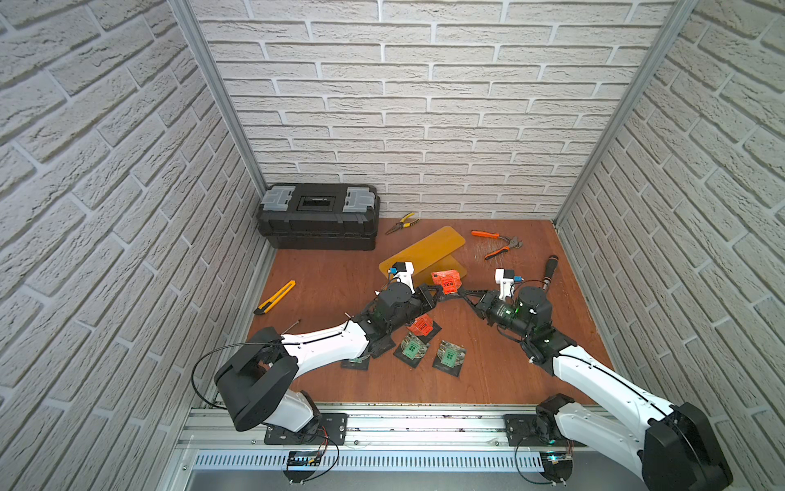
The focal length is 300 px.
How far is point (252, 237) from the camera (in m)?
1.087
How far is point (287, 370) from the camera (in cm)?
43.2
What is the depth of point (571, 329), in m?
0.937
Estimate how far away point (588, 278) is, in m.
1.087
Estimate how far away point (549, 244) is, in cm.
116.6
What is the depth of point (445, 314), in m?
0.969
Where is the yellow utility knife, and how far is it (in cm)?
(275, 296), 98.6 cm
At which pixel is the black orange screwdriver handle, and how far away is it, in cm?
(552, 262), 108.1 cm
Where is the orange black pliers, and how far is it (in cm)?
(513, 243), 114.5 cm
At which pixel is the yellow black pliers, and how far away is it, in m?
(395, 228), 1.198 m
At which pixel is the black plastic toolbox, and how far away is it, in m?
(344, 217), 1.003 m
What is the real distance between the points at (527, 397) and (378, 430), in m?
0.413
